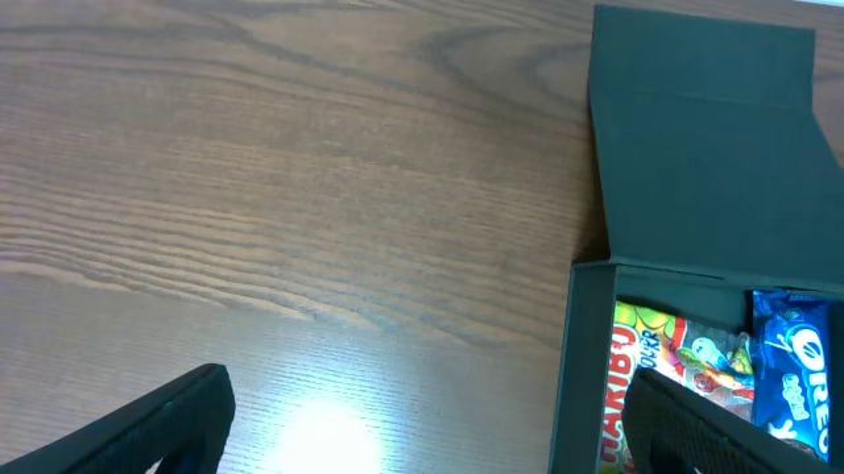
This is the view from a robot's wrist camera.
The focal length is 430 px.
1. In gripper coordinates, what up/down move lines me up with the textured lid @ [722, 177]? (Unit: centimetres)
3.2 centimetres down
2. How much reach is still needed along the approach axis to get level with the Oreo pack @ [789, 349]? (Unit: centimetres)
18.0 centimetres
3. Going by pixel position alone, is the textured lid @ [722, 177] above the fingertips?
yes
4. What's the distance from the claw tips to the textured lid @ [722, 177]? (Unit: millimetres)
343 millimetres
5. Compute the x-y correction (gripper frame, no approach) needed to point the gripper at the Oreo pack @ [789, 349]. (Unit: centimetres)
27.6 centimetres right, 14.5 centimetres down
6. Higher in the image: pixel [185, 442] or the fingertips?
the fingertips
